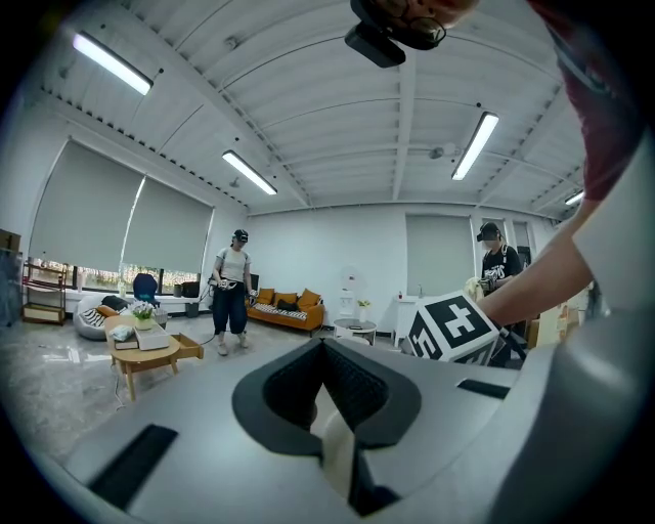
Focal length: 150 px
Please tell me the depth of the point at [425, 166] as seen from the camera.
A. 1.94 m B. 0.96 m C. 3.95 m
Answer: A. 1.94 m
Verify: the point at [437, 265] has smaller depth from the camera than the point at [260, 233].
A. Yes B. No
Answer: A. Yes
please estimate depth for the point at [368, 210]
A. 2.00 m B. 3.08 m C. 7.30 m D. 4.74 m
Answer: B. 3.08 m
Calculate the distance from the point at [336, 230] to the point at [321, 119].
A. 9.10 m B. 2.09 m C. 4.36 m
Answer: B. 2.09 m
